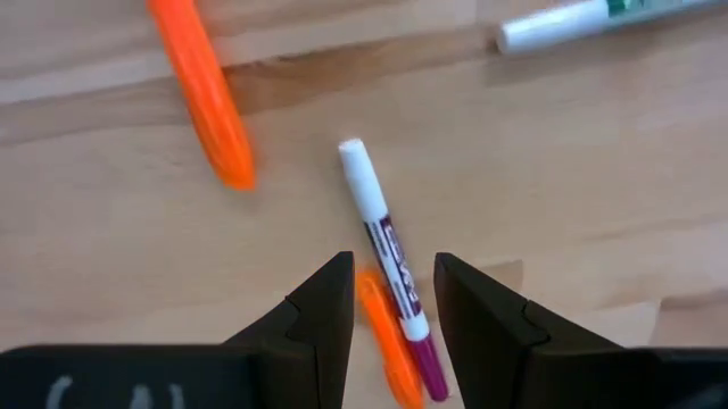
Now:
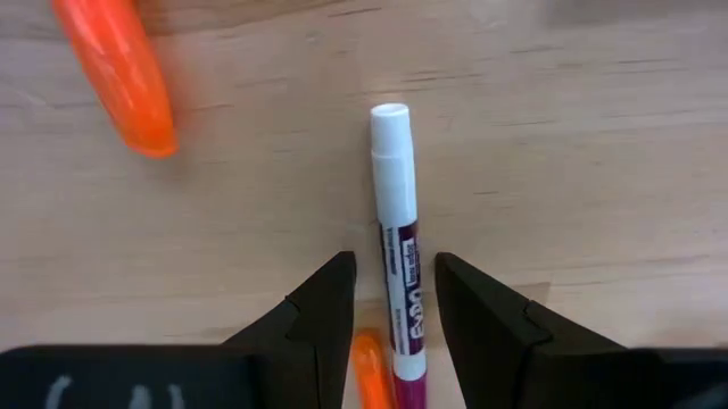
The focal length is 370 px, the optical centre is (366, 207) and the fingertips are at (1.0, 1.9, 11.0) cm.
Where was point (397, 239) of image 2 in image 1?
[381, 229]
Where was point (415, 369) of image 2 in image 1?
[419, 331]
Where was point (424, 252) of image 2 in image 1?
[415, 242]
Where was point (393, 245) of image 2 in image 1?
[379, 236]
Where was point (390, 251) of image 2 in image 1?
[378, 240]
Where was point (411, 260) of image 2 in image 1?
[393, 241]
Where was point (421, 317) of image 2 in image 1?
[413, 285]
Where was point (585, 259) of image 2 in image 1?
[543, 240]
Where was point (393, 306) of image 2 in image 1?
[391, 282]
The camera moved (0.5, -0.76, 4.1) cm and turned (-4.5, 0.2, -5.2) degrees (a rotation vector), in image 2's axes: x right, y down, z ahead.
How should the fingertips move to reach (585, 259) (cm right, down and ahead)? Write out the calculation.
Match in image 1: (543, 240)
Lens distortion: small
Without the rotation = (543, 240) rotated by (4.5, -0.2, 5.2) degrees = (538, 227)
Disparity in x = 538 − 585 = -47 px
Pixels from centre = 538 − 366 = 172 px
Depth = (focal length × move right − pixels from centre × move ahead) / disparity = (370 × 0.5 − 172 × 4.1) / (-47) = (185 − 705.2) / (-47) = -520.2 / (-47) = 11.1 cm
Right of the camera = (x − centre x) × depth / focal length = (585 − 366) × 11.1 / 370 = 6.6 cm
Down from the camera = (y − centre y) × depth / focal length = (259 − 207) × 11.1 / 370 = 1.6 cm
Offset = (right, down, depth) − fingertips = (6.6, 1.6, 11.1) − (1.0, 1.9, 11.0) = (5.6, -0.3, 0.1) cm
Between the fingers? no
